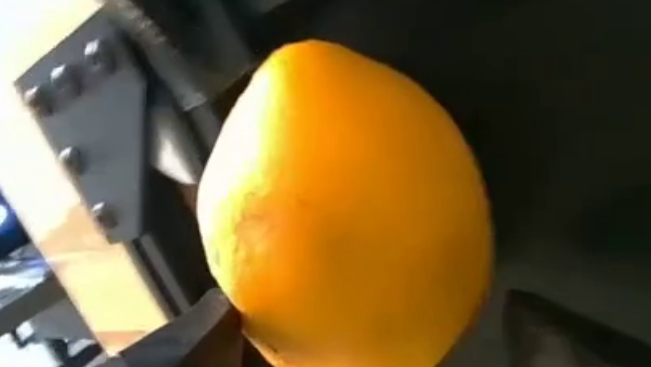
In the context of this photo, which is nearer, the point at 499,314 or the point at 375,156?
the point at 375,156

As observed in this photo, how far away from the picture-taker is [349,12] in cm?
10.6

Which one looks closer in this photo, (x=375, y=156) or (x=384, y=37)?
(x=375, y=156)

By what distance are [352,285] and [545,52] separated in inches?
2.01

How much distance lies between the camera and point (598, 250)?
9.9cm

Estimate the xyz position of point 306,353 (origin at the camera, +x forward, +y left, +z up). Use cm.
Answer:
(8.8, 0.3, -2.9)

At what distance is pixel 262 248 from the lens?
0.275 feet

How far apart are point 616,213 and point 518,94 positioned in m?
0.028

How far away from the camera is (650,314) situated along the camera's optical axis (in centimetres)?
9.9

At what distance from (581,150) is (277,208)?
0.181 ft

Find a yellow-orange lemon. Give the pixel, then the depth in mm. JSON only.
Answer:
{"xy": [346, 216], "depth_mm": 82}

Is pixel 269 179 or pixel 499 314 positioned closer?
pixel 269 179

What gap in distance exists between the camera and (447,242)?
8.4cm

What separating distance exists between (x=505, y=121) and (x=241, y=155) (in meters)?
0.050

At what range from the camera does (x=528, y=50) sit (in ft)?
0.298

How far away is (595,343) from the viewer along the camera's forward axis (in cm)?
7.6

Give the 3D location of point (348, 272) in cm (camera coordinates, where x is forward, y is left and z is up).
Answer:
(8.3, -0.4, -1.4)

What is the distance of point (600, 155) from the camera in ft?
0.301
